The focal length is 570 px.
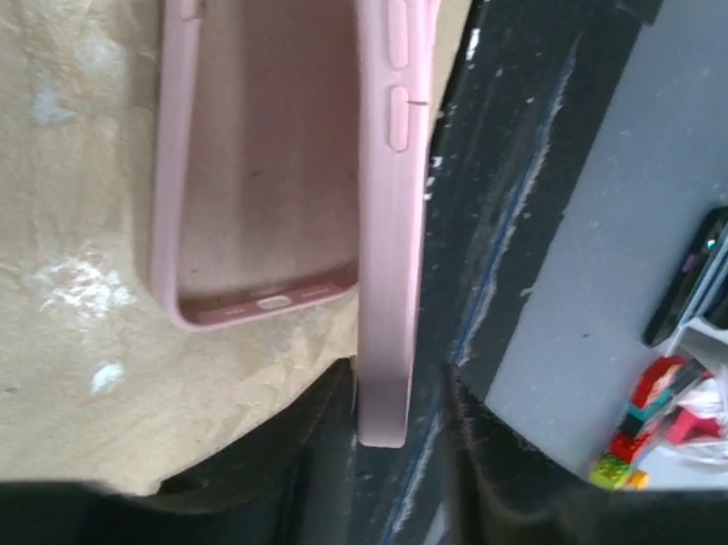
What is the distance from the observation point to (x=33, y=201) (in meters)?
0.132

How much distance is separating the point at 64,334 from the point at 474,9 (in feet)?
0.518

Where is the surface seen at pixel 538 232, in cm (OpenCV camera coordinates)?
(9.0, -2.1, 28.3)

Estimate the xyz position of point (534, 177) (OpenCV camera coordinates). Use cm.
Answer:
(7.9, -4.4, 25.4)

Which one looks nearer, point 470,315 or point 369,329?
point 369,329

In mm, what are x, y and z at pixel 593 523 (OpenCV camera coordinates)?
(13, 14, 30)

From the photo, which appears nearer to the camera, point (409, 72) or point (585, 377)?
point (409, 72)

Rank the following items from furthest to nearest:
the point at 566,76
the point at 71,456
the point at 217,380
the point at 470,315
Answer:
the point at 470,315, the point at 566,76, the point at 217,380, the point at 71,456

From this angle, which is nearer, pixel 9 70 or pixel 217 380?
pixel 9 70

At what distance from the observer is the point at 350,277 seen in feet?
0.675

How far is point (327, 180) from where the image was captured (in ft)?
0.587

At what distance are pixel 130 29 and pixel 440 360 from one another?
20.6cm

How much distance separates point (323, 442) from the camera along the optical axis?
96mm

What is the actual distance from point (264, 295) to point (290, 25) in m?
0.082

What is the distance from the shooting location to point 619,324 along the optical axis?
1.519 feet

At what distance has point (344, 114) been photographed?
172 mm

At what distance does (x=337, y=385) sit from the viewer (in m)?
0.121

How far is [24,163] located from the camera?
0.127 m

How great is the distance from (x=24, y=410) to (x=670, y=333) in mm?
585

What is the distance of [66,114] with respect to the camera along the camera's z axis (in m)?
0.128

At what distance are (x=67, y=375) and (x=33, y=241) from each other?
4.1 cm

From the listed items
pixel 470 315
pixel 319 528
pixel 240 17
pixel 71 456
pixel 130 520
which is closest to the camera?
pixel 130 520

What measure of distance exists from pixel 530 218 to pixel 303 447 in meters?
0.210
